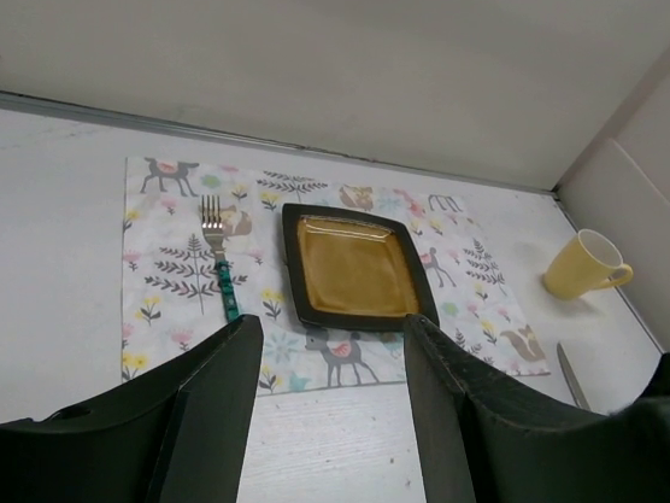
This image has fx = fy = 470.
**Question:** How much distance separates the camera from the point at [15, 370]?
**Answer:** 41.2 cm

**Question:** Looking at this photo, what's the depth of the point at [0, 82]?
**Answer:** 63.8 cm

**Question:** Can you tell how far the point at [358, 60] is from the camera?
**Answer:** 72.8 cm

**Question:** Identify the one closer to the camera: the point at [111, 477] or the point at [563, 218].
**Answer:** The point at [111, 477]

**Question:** which one is more distant the point at [398, 249] or the point at [632, 45]
**Answer:** The point at [632, 45]

